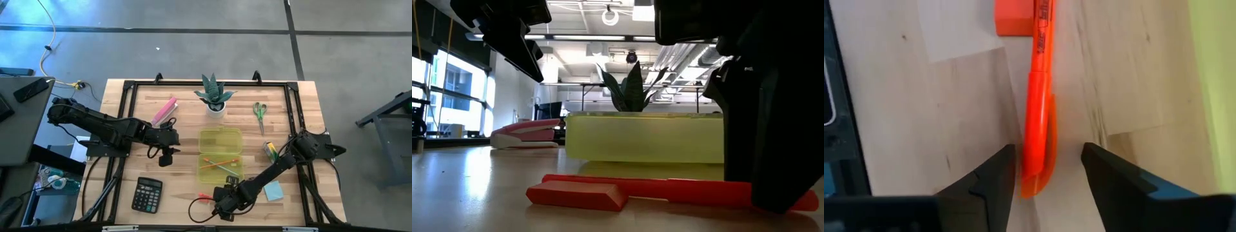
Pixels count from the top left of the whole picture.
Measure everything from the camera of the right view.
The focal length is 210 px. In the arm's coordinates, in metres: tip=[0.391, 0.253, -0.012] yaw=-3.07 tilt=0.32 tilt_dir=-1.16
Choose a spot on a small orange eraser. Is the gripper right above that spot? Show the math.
Small orange eraser: at (1014, 18)
Going straight down, the gripper lands at: (1054, 151)
Offset right in the picture: about -0.018 m
Offset up in the picture: about 0.062 m
Picture right, in the arm's axes = (cos(yaw), sin(yaw)) = (cos(-3.07), sin(-3.07)) = (-0.997, -0.072)
Picture up, in the arm's axes = (-sin(yaw), cos(yaw)) = (0.072, -0.997)
Move = offset right * picture right + offset up * picture up = -0.018 * (-0.997, -0.072) + 0.062 * (0.072, -0.997) = (0.022, -0.061) m
Target = tip + move = (0.391, 0.253) + (0.022, -0.061) = (0.413, 0.192) m
Distance to move = sqrt(0.022^2 + (-0.061)^2) = 0.065 m
Lined up (within 0.02 m)? 0.065 >= 0.02, so no
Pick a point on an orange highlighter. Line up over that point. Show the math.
Orange highlighter: at (1039, 96)
Going straight down, the gripper lands at: (1054, 151)
Offset right in the picture: about -0.006 m
Offset up in the picture: about 0.029 m
Picture right, in the arm's axes = (cos(yaw), sin(yaw)) = (cos(-3.07), sin(-3.07)) = (-0.997, -0.072)
Picture up, in the arm's axes = (-sin(yaw), cos(yaw)) = (0.072, -0.997)
Move = offset right * picture right + offset up * picture up = -0.006 * (-0.997, -0.072) + 0.029 * (0.072, -0.997) = (0.008, -0.028) m
Target = tip + move = (0.391, 0.253) + (0.008, -0.028) = (0.399, 0.225) m
Distance to move = sqrt(0.008^2 + (-0.028)^2) = 0.029 m
Lined up before the move (within 0.02 m)? 0.029 >= 0.02, so no
